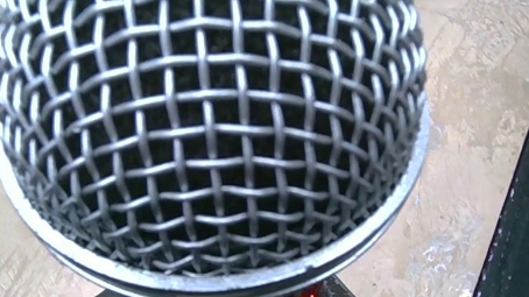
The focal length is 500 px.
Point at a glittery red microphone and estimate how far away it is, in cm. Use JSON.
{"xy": [209, 56], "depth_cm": 5.3}
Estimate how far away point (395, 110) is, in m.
0.063
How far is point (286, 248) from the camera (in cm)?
6.3
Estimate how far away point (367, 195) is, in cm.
6.5
